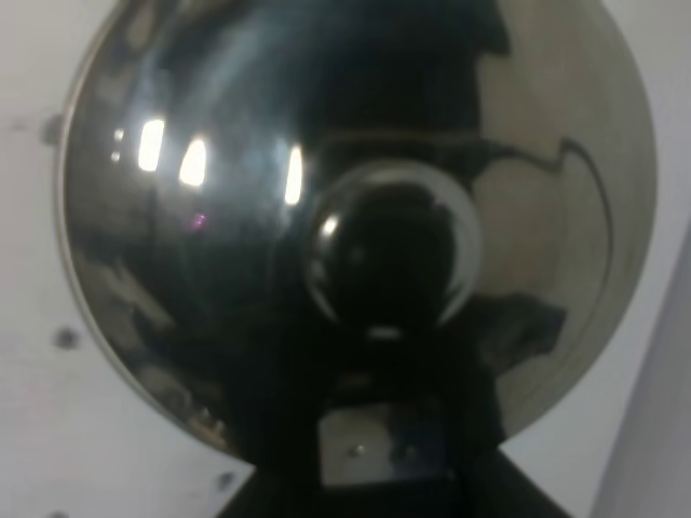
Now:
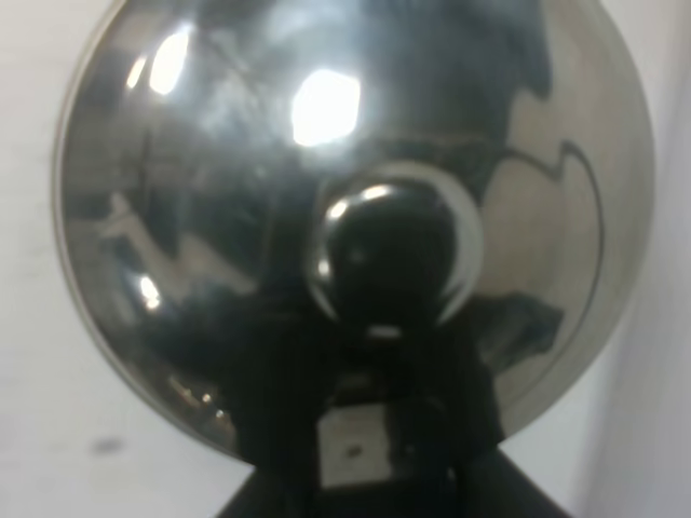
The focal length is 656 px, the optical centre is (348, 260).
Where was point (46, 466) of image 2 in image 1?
[25, 367]
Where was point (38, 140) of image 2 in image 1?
out of view
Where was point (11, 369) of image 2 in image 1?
out of view
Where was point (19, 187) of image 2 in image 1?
out of view
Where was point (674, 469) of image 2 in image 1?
out of view
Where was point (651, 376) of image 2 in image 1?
out of view
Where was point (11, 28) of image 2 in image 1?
out of view
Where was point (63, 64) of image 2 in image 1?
out of view
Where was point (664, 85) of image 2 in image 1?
out of view
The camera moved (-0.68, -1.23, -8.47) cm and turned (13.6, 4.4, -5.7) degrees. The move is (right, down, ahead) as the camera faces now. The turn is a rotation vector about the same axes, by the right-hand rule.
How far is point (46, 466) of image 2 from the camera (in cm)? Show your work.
Same point in image 1: (25, 367)
Lens distortion: small
Corrected for the turn = (25, 367) rotated by (-13.6, -4.4, 5.7) degrees = (-83, 505)
Shift in x = -83 − 46 = -129 px
Pixels from centre = -83 − 348 = -431 px
Depth = (focal length × move right − pixels from centre × move ahead) ÷ shift = (656 × (-0.68) − (-431) × (-8.47)) ÷ (-129) = (-446.08 − 3650.57) ÷ (-129) = -4096.65 ÷ (-129) = 31.8 cm
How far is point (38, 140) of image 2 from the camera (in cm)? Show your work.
Same point in image 1: out of view, so can't triangulate
Estimated depth ≈ 29.1 cm
